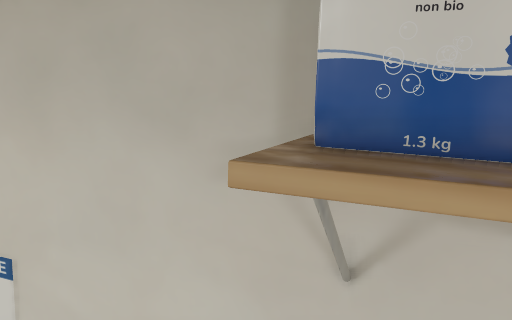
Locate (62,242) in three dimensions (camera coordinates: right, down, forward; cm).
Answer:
(-35.0, 14.9, 78.9)

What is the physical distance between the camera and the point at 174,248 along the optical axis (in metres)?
0.70

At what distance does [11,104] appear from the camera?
2.592 ft

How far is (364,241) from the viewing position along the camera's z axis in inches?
22.82

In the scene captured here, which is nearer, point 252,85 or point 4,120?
point 252,85

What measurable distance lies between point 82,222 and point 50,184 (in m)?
0.09

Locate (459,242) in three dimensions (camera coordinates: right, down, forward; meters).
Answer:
(0.250, 0.101, 0.535)

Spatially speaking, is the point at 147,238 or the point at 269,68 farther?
the point at 147,238

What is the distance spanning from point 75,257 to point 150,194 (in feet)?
0.69

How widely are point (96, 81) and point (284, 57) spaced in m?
0.32

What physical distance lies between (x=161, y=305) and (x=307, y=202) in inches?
12.43

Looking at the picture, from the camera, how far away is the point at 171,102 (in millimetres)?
663

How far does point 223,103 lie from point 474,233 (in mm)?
369

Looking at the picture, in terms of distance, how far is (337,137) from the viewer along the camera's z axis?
1.234ft

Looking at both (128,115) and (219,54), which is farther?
(128,115)

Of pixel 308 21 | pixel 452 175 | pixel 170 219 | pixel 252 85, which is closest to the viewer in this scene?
pixel 452 175

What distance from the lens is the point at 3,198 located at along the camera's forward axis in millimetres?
831

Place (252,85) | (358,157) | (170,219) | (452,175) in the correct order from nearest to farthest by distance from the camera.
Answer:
(452,175)
(358,157)
(252,85)
(170,219)

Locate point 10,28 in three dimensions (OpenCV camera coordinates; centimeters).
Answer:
(-43.1, -23.1, 76.6)

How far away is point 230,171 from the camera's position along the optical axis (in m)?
0.30

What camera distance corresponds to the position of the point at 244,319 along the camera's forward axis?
26.22 inches

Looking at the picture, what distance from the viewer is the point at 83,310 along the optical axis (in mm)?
792

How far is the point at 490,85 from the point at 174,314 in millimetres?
586
